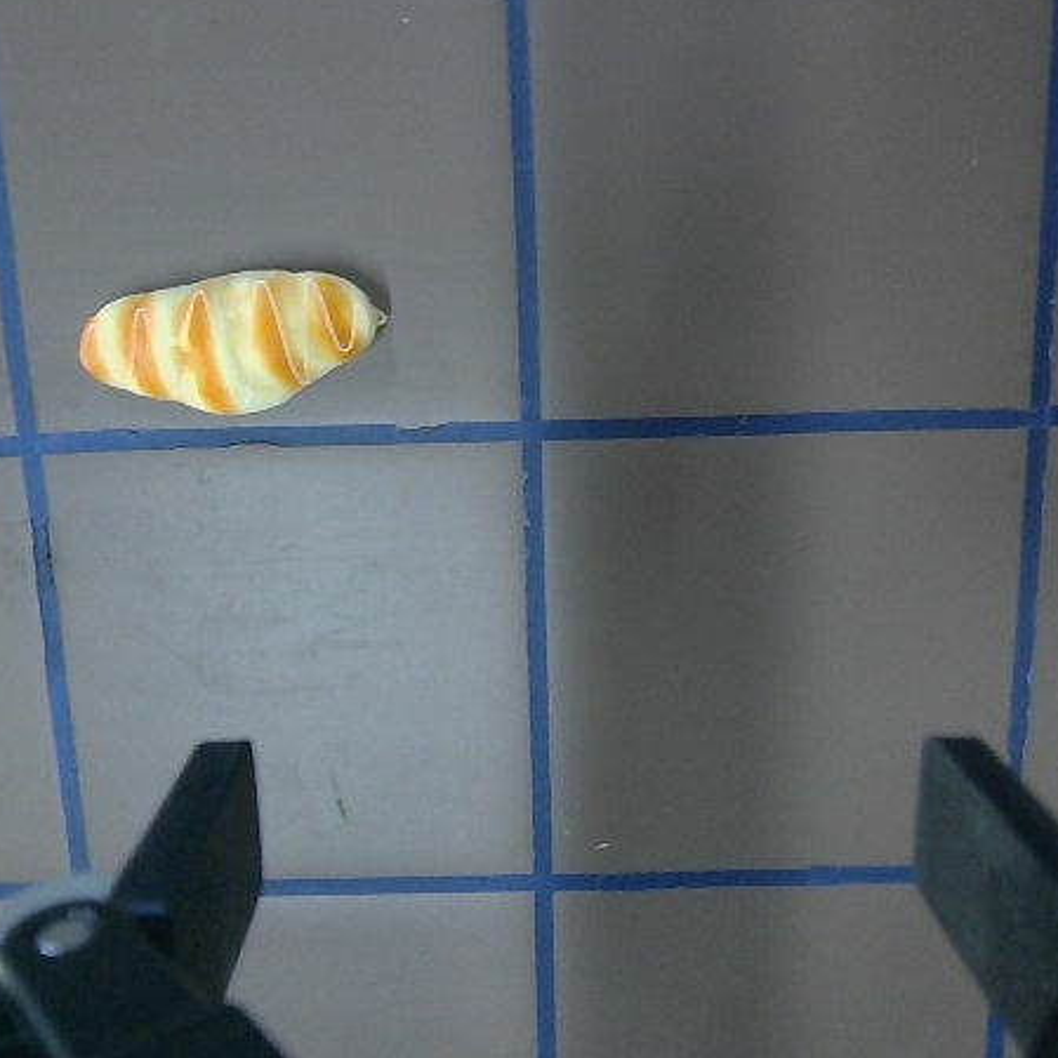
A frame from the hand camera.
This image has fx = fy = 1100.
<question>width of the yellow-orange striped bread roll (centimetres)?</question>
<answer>~6.2 cm</answer>
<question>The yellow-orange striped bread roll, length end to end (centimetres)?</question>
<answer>~13.6 cm</answer>
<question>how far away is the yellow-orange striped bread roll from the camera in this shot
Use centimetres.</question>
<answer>~48.0 cm</answer>
